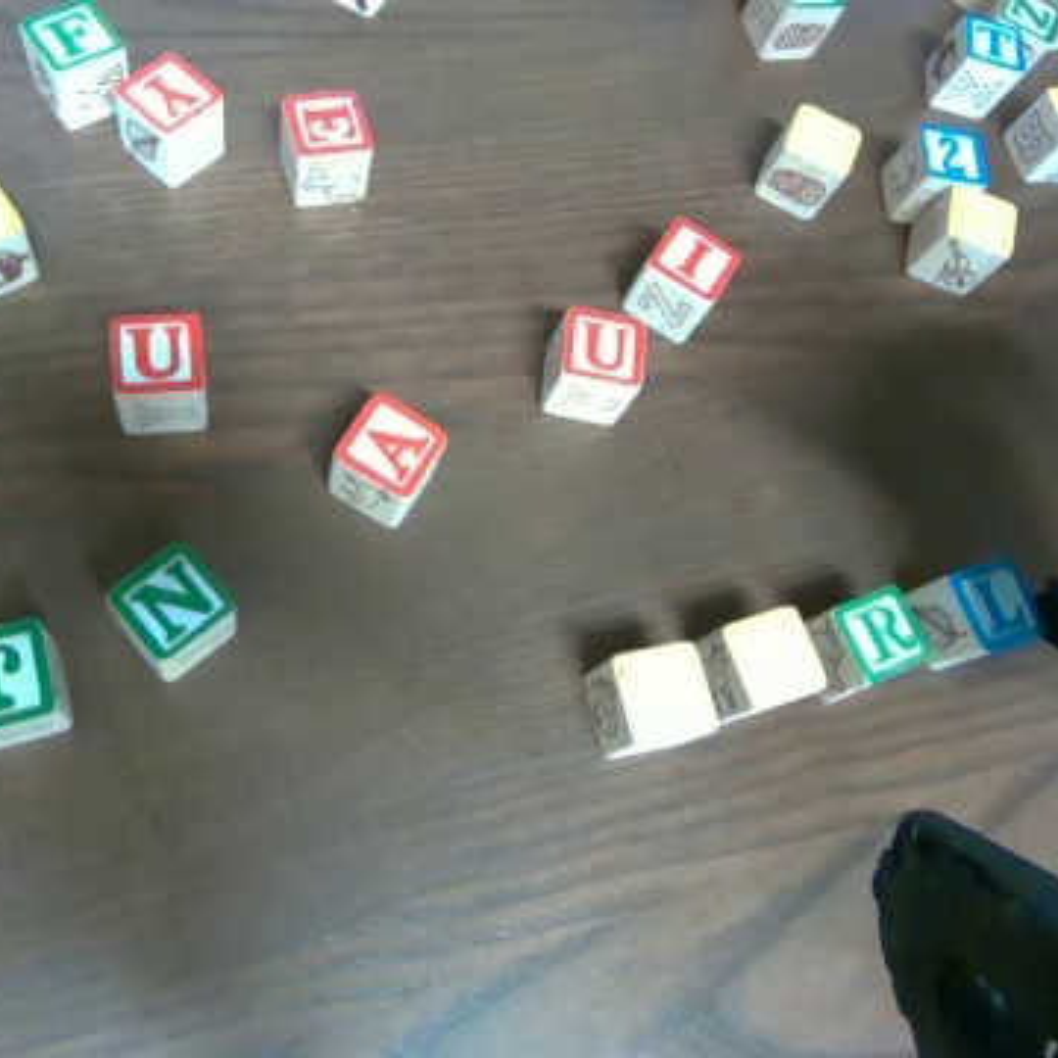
Operator: Is the horizontal gap from the cube located at [1, 671] to the right edge bigger than half the image width?
Robot: yes
Operator: With left and right reversed by mistake, which of the green block located at [171, 601] or the cube located at [1, 671] would be picked as 'the one on the right'?
Robot: the cube
Operator: Does moving the green block located at [171, 601] to the image centre require decreasing its x-coordinate?
Robot: no
